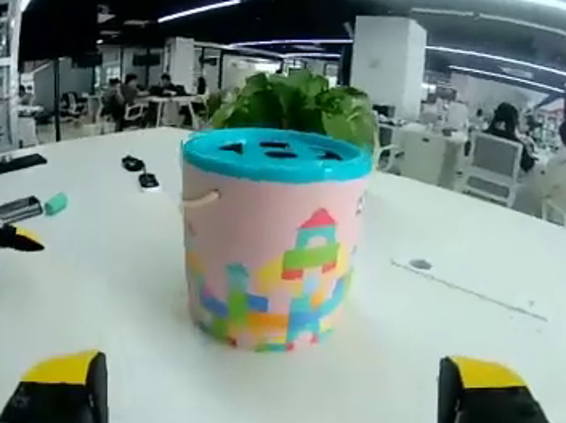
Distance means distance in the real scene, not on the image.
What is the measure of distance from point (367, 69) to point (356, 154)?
586.4 centimetres

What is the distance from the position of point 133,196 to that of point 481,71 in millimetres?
6313

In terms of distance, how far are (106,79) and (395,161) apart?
214.05 inches

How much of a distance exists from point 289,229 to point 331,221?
0.039 metres

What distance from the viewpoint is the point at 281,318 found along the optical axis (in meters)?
0.315

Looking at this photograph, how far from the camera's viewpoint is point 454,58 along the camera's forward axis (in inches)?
204.82

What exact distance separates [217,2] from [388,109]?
3.354m

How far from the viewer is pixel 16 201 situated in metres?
0.578

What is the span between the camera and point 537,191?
2.241 meters

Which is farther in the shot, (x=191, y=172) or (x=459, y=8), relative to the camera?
(x=459, y=8)

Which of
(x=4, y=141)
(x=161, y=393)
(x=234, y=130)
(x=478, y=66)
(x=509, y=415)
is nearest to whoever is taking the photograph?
(x=509, y=415)

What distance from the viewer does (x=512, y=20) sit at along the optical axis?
11.886 feet

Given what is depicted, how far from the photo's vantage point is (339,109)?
64.4cm

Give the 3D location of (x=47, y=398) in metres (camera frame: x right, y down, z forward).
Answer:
(-0.063, 0.051, 0.064)

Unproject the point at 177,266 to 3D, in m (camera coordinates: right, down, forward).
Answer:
(-0.154, 0.082, 0.473)

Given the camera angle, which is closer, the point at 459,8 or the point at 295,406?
the point at 295,406

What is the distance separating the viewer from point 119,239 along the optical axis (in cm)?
53.2

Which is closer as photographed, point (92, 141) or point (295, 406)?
point (295, 406)

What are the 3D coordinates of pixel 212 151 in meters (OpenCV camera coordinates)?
(-0.065, -0.056, 0.306)

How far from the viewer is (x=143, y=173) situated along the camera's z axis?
2.824 ft

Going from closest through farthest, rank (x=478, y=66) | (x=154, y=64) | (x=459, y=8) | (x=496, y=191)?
(x=496, y=191), (x=459, y=8), (x=478, y=66), (x=154, y=64)

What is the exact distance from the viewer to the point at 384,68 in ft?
17.486

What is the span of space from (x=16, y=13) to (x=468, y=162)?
3.441 meters
